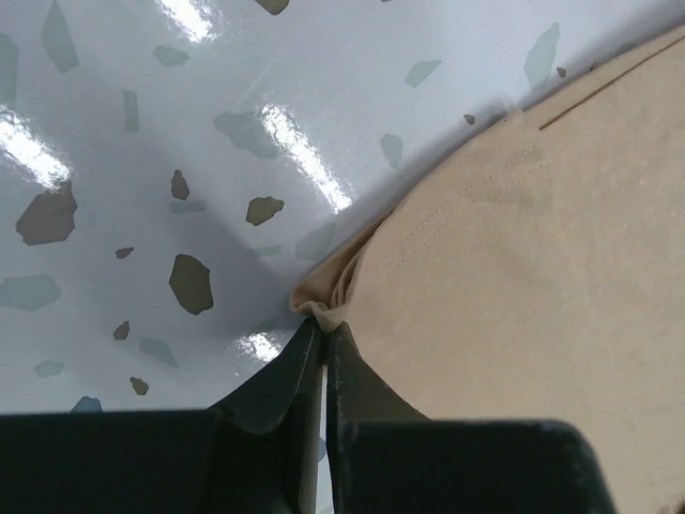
The depth gap between the surface at <171, 258> and the farther surface at <595, 342> is 9.1 cm.
From the surface at <615, 398> to the surface at <101, 23> it is 29.8 cm.
Looking through the camera, the surface at <615, 398> is about 24.6 cm away.
Of the surface at <211, 360> and the surface at <24, 275>, the one in front from the camera's view is the surface at <24, 275>.
The distance of the surface at <595, 342> from the surface at <211, 360> is about 19.3 cm.
The distance from the camera to the surface at <101, 23> is 10.2 cm.
A straight line from the surface at <160, 200> to the surface at <171, 258> would be 1.8 cm long.
The picture puts the surface at <160, 200> at a depth of 12.1 cm.
